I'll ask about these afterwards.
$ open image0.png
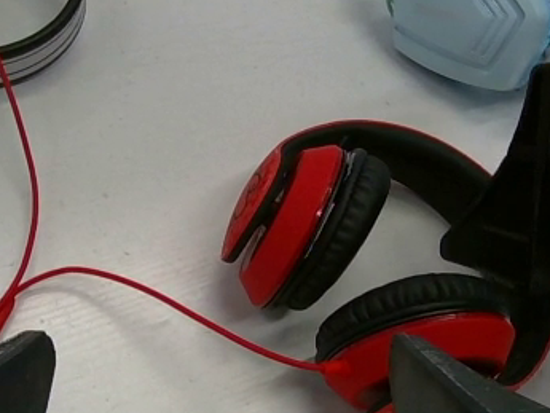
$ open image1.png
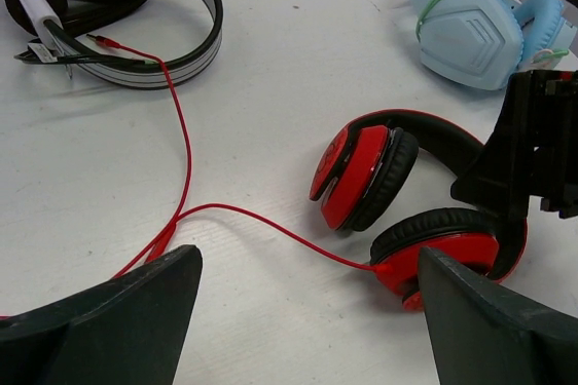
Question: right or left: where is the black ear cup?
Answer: right

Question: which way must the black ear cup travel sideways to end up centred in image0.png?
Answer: left

